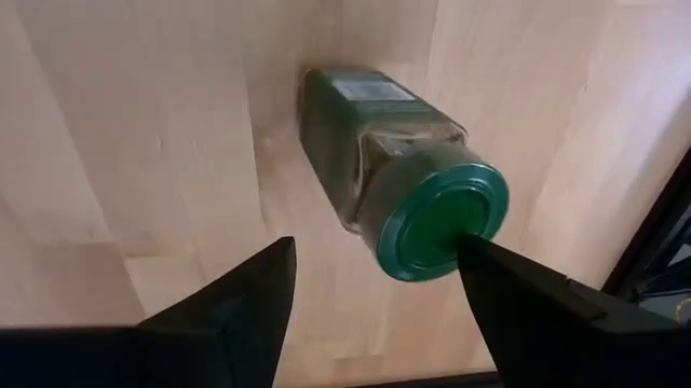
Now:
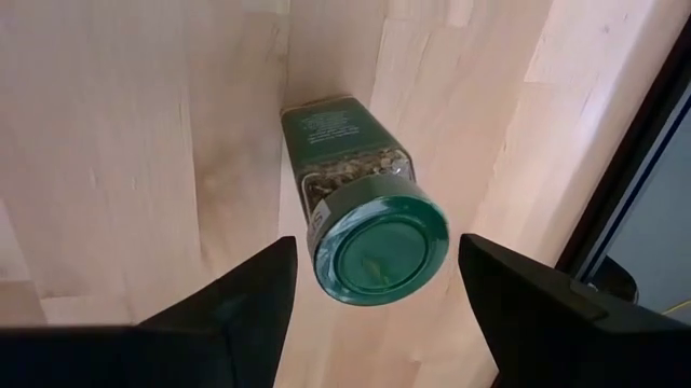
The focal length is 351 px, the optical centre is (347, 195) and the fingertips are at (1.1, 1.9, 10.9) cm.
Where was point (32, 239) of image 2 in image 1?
[111, 204]
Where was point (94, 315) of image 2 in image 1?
[170, 275]
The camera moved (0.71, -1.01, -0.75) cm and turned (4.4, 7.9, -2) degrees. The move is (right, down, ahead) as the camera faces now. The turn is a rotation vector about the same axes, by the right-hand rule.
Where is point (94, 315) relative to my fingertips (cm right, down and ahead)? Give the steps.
Same point in image 1: (170, 275)
Lens distortion: small, but the parallax is too slight for a reliable depth
Estimated depth ≈ 22.4 cm
Right of the camera ≈ -16.4 cm
Down from the camera ≈ 7.8 cm
From the fingertips = (right, down, depth) - fingertips = (-16.4, 7.8, 22.4) - (1.1, 1.9, 10.9) = (-17.5, 5.9, 11.5) cm
Between the fingers? no
